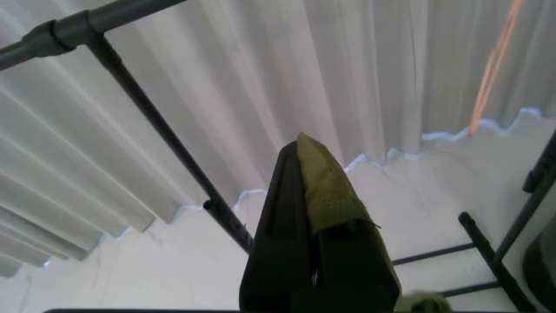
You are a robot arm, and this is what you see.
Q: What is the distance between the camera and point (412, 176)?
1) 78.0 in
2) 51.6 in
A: 2
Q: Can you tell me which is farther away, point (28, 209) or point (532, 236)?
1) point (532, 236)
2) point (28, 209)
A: 2
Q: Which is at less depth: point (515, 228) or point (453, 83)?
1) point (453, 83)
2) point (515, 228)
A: 2
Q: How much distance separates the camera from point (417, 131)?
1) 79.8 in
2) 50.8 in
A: 2
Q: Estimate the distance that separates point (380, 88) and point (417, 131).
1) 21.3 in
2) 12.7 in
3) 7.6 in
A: 2
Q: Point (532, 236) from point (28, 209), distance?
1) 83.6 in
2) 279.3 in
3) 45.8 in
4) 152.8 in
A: 1
